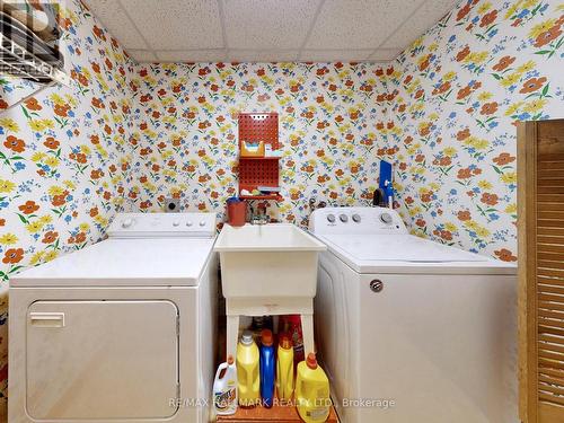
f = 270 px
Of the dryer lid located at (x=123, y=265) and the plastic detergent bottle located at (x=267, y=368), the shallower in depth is the dryer lid.
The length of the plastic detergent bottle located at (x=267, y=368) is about 32.8 centimeters.
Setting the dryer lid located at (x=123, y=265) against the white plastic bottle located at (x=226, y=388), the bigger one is the dryer lid.
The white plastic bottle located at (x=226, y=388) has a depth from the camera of 106.1 centimeters.
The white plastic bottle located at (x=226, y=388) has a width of 8.8 centimeters.
